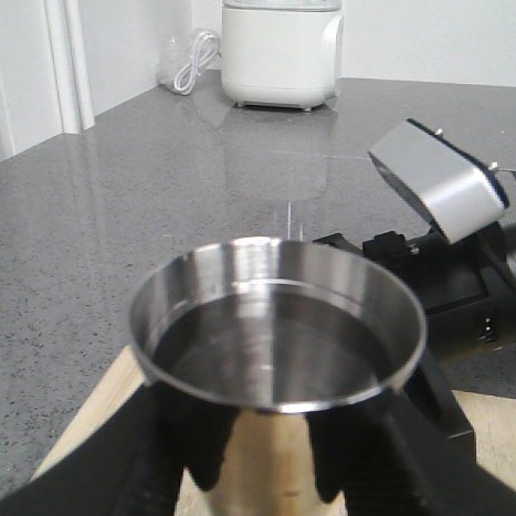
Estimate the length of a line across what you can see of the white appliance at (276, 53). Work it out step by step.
Physical size ≈ 20.4 cm
Edge pixels: (222, 53), (340, 53)
Size in pixels = 340 - 222 = 118 px
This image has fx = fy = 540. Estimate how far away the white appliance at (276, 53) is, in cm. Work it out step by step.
Depth = focal length · physical size / size in pixels = 540 · 20.4 / 118 = 93.4 cm
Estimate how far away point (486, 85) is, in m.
1.230
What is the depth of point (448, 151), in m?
0.213
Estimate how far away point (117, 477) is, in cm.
7.0
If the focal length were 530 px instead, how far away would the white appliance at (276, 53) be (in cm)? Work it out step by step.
Depth = focal length · physical size / size in pixels = 530 · 20.4 / 118 = 91.6 cm
